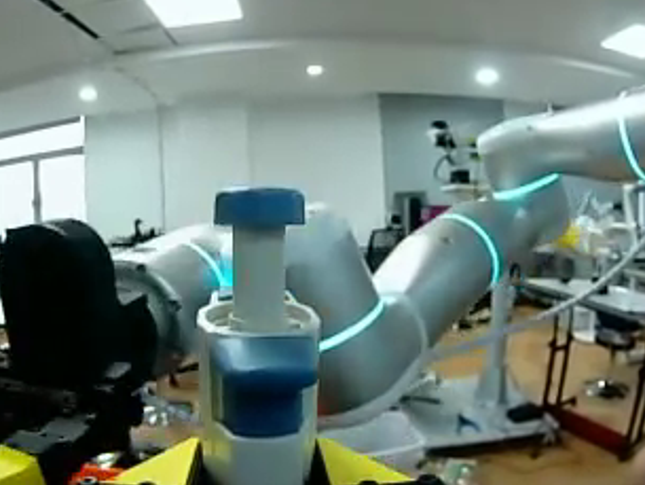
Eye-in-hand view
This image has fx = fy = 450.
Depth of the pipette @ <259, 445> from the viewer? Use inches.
3.4
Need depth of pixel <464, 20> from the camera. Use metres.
3.215
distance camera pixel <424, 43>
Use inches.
141.9
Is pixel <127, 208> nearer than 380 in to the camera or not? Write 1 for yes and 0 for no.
1
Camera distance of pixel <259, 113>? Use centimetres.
514.0
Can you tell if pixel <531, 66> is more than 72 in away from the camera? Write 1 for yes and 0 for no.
1
